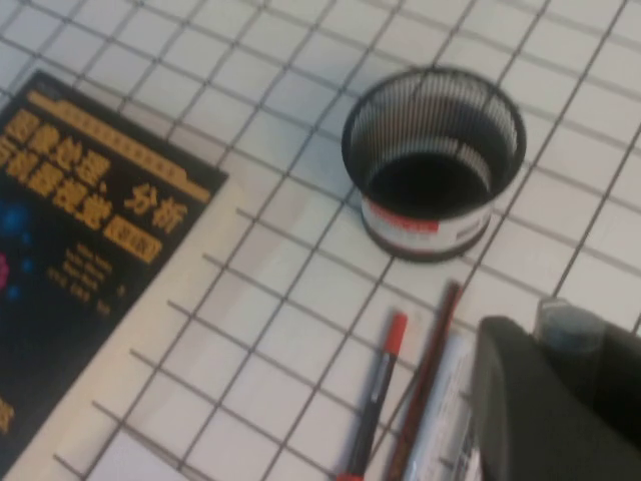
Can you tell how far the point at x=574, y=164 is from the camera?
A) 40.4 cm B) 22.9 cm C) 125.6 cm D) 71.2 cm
A)
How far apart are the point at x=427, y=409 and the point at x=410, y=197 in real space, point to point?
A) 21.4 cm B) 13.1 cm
B)
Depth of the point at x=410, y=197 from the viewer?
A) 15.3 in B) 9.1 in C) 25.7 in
A)
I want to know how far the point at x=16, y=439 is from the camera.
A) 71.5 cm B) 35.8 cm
B)
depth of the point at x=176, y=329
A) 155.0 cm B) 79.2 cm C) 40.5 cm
C)
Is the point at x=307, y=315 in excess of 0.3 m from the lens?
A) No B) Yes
B)
